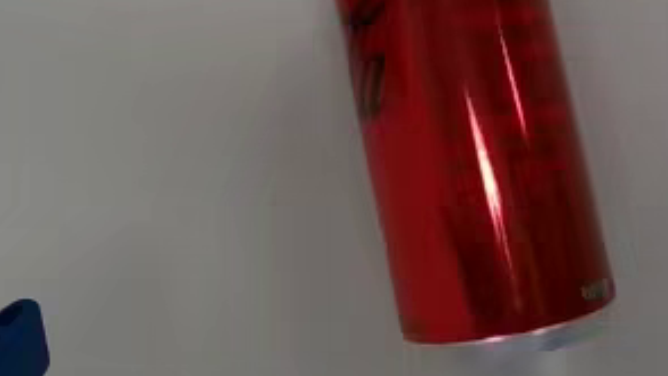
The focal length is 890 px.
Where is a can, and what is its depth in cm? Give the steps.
Position in the image: (474, 118)
Edges: (364, 141), (570, 99)
Apparent size = √((570 − 364)² + (141 − 99)²) = 210 px
Real size ≈ 5.0 cm
Depth = focal length × real size ÷ apparent size = 890 × 5.0 ÷ 210 = 21.2 cm
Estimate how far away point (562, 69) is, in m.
0.211
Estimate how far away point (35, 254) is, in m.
0.281
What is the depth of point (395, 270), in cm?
21.0
